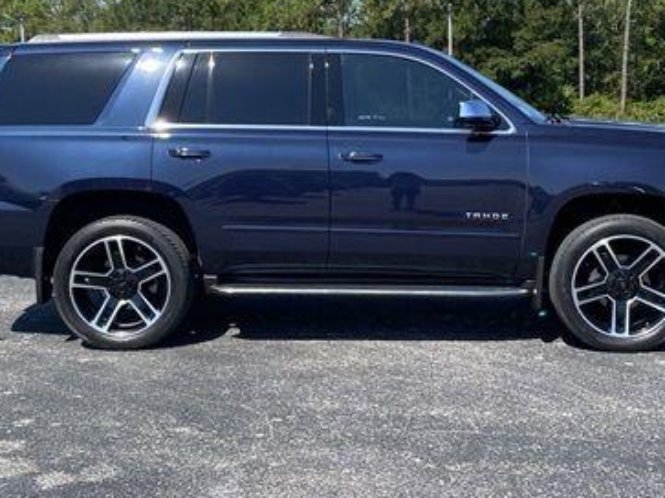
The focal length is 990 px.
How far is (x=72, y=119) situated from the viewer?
6351 mm

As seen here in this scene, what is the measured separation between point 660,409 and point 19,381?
3.50 metres

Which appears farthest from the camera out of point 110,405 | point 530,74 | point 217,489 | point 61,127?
point 530,74

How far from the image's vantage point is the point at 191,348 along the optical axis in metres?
6.37

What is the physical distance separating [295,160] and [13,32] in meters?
72.0

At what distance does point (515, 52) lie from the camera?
66.1m

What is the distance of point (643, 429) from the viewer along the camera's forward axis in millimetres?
4705

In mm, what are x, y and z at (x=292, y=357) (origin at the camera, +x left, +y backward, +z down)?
(245, -6084, 662)

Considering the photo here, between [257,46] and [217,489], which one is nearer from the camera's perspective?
[217,489]

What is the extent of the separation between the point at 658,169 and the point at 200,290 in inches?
121

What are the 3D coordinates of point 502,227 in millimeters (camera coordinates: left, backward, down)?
(-1048, -6042, -131)

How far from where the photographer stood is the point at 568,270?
6.05 meters

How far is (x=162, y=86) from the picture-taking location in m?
6.32

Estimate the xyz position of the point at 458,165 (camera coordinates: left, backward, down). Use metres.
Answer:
(-0.78, -6.02, -0.51)

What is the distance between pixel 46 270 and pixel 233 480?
2.86 metres

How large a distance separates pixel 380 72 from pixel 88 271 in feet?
7.47

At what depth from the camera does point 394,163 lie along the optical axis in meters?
6.05

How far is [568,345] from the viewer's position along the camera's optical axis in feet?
20.8

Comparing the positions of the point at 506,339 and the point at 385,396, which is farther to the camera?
the point at 506,339

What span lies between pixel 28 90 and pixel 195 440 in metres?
2.94

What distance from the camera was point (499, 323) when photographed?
6953 mm

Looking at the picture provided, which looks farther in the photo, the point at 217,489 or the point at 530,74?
the point at 530,74

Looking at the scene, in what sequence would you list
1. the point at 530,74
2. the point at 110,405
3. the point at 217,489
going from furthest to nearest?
the point at 530,74 → the point at 110,405 → the point at 217,489
